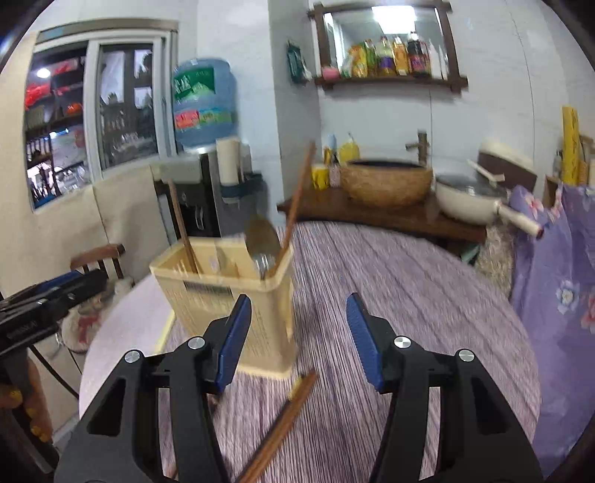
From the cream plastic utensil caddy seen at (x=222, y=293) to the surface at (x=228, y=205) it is 762mm.
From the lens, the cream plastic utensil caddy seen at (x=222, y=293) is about 187mm away.
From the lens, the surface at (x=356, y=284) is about 407mm away.
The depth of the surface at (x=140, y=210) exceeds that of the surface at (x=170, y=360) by 773mm.
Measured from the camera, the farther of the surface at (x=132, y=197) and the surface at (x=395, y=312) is the surface at (x=132, y=197).
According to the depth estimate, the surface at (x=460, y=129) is 778mm from the camera.
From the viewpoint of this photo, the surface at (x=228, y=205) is 892mm away.
